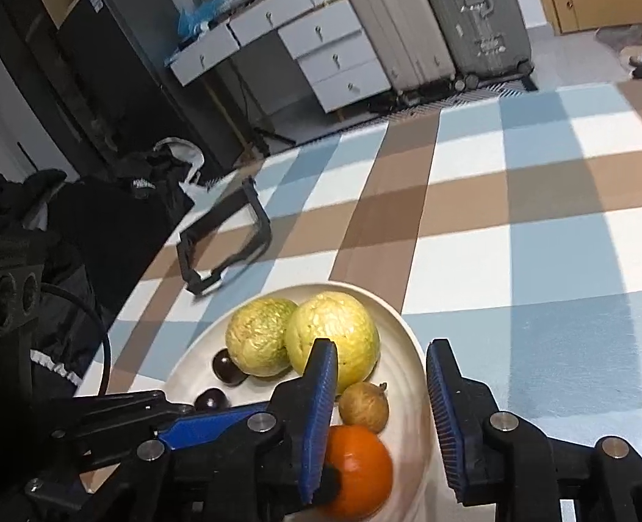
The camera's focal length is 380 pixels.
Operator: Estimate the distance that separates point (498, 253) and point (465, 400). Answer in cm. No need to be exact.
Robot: It's about 16 centimetres.
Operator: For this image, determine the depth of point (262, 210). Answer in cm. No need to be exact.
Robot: The depth is 39 centimetres.
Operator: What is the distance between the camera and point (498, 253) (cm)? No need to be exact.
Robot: 22 centimetres, roughly.
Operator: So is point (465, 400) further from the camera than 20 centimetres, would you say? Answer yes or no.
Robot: No.
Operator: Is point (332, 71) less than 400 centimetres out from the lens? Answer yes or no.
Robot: Yes.
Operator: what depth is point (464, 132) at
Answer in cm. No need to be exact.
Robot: Roughly 34 centimetres.
